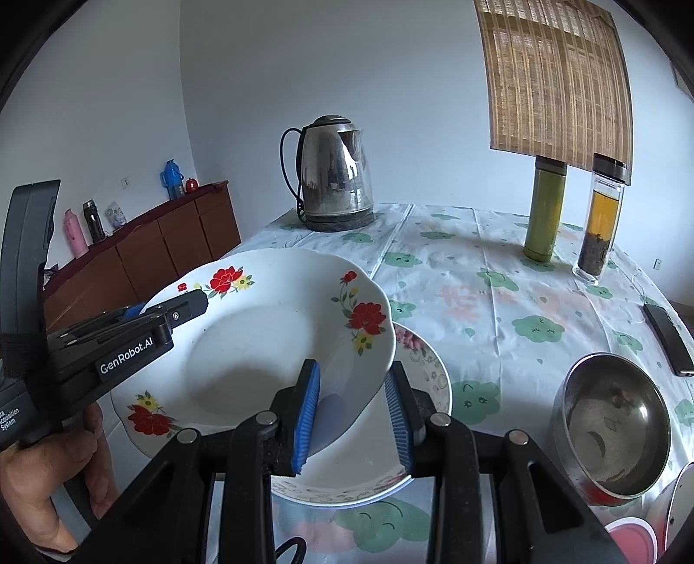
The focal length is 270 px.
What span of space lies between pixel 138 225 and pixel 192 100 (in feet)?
4.541

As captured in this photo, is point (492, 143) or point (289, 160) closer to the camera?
point (492, 143)

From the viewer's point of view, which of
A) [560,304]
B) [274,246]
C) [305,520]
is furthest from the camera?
[274,246]

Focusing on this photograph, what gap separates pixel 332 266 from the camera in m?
0.176

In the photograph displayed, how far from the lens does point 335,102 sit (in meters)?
1.436

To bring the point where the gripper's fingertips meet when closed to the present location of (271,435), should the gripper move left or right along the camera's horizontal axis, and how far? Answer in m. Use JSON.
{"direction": "left", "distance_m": 0.025}

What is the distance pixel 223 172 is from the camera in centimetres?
204.8

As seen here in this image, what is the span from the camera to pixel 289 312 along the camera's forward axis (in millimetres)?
181

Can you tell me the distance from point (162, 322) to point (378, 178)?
5.928 ft

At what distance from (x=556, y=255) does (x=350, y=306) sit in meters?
0.475

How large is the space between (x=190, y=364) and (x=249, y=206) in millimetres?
2347

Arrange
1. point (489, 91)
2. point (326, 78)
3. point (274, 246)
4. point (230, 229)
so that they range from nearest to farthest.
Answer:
point (274, 246) → point (489, 91) → point (326, 78) → point (230, 229)

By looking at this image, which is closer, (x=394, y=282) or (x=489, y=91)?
(x=394, y=282)

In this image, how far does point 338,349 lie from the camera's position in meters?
0.146

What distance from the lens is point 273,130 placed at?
66.27 inches

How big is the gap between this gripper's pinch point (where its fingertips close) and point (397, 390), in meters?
0.039

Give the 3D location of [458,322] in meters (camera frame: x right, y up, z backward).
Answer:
(0.122, -0.027, -0.282)

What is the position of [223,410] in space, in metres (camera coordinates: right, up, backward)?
(-0.075, -0.067, -0.137)

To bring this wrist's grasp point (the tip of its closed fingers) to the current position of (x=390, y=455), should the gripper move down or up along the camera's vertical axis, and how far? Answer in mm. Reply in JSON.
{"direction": "down", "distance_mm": 74}

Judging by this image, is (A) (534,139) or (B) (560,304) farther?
(A) (534,139)

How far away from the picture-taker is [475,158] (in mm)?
1379

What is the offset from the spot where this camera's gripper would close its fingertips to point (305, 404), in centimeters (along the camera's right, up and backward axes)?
(-1.6, 0.0, 4.3)

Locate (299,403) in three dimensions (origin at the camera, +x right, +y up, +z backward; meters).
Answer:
(-0.017, -0.036, -0.085)

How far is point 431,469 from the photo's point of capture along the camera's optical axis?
0.208 feet

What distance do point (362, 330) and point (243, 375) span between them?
0.257 feet

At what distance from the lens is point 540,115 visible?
3.439 ft

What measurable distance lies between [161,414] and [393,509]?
0.517 feet
